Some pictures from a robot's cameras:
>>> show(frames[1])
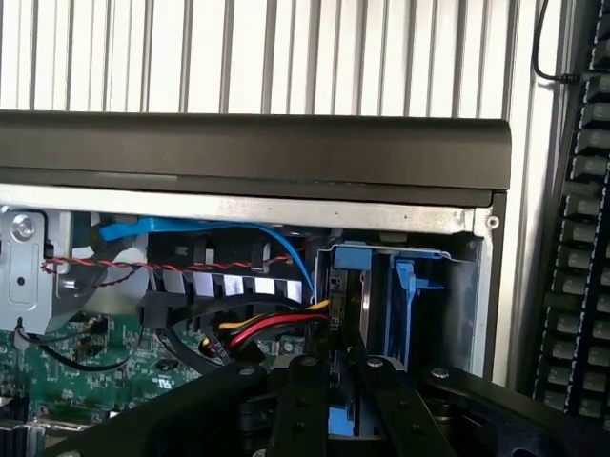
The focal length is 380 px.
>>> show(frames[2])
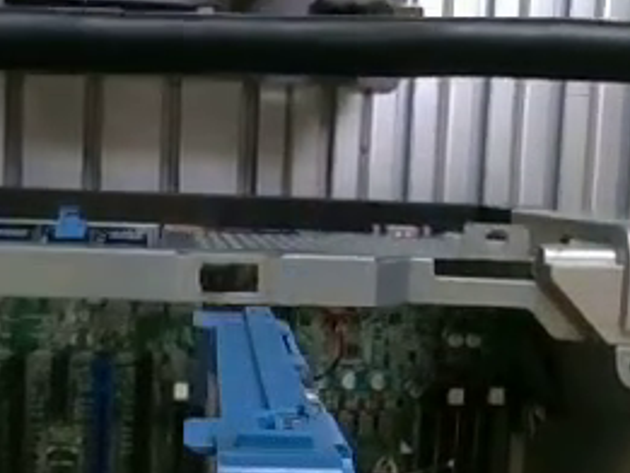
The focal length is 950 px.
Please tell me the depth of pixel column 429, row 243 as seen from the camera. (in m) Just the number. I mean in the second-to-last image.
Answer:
0.165
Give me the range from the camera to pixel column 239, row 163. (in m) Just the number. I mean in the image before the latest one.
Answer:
0.161
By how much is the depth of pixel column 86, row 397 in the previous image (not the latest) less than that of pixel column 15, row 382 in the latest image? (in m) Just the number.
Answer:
0.105
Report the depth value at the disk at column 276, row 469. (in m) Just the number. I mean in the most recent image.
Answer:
0.123
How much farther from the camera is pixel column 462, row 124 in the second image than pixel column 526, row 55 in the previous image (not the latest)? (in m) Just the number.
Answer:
0.202
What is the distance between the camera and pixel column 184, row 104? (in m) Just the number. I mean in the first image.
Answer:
0.352
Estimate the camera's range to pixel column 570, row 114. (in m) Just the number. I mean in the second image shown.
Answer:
0.515
